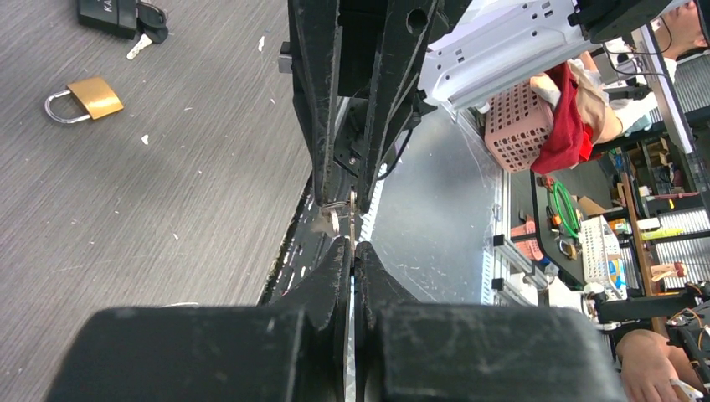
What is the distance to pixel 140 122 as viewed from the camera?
376 millimetres

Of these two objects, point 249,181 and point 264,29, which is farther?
point 264,29

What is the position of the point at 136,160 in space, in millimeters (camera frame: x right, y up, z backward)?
(-221, 43, -364)

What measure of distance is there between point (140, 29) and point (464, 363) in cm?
49.0

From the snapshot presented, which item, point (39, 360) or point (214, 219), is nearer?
point (39, 360)

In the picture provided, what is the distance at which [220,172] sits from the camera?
0.43 meters

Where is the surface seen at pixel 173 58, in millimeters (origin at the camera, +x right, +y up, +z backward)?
(-212, 170, -420)

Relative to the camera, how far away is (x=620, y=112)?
981 mm

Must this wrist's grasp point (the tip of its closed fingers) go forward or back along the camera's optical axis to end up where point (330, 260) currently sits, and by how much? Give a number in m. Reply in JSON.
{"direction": "back", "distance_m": 0.035}

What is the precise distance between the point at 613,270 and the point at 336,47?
1.60 meters

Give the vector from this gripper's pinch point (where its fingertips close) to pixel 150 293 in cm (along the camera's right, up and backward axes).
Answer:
(-19.3, -6.8, -19.3)

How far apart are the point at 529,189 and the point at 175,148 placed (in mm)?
1122

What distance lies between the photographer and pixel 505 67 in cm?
46.3

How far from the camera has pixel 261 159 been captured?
47.0 centimetres

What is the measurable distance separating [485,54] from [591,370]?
49.7 centimetres

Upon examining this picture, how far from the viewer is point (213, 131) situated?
1.417 feet

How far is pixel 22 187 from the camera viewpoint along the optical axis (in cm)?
29.7

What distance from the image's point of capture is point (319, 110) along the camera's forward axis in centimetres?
15.0

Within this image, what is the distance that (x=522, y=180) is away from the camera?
1.17 m

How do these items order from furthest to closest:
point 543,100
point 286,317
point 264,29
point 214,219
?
point 543,100 → point 264,29 → point 214,219 → point 286,317

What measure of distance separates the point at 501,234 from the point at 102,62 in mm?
809

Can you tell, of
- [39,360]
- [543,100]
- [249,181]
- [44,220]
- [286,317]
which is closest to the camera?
[286,317]

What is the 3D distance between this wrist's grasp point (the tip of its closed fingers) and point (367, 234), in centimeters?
42.2

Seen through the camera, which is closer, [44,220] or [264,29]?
[44,220]

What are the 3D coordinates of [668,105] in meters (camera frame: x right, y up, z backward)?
(0.689, 0.215, -0.786)

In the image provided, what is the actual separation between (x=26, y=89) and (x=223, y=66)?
207 mm

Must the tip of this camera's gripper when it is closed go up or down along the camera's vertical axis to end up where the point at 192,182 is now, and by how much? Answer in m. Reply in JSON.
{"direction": "up", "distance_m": 0.041}
